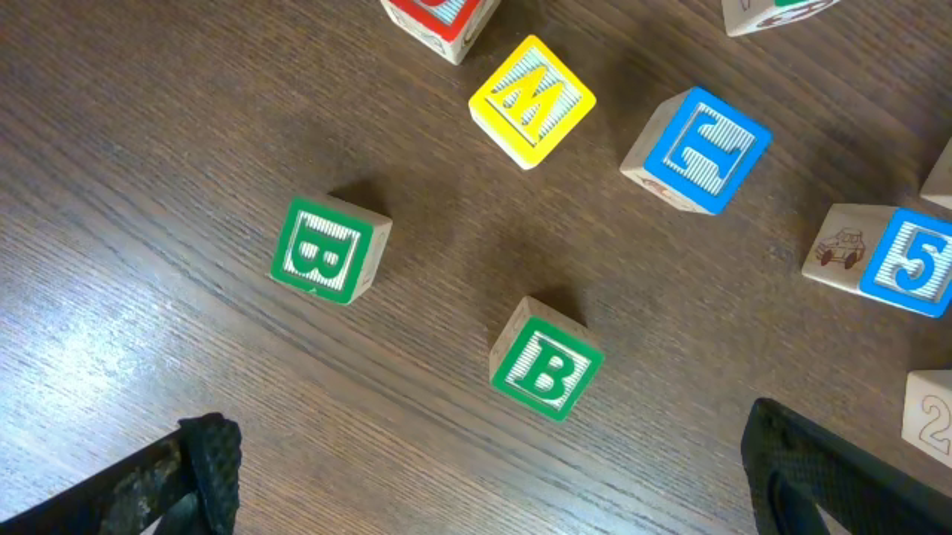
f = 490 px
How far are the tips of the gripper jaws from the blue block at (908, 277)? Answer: 15.8cm
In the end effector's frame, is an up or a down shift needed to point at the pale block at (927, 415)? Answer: Down
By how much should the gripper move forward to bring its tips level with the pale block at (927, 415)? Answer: 7.1cm
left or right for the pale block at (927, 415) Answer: Right
